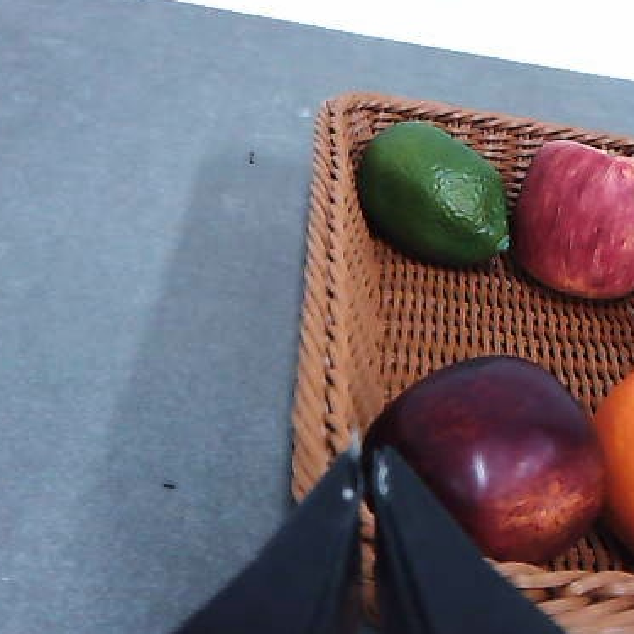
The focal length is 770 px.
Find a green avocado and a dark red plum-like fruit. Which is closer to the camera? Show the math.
Green avocado: pixel (431, 193), depth ≈ 34.7 cm
Dark red plum-like fruit: pixel (497, 455), depth ≈ 20.1 cm
Depths: 20.1 < 34.7
Answer: dark red plum-like fruit
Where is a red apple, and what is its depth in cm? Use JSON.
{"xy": [592, 217], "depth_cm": 33.4}
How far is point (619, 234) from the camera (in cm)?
33.5
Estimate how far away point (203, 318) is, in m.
0.329
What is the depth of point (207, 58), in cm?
57.9
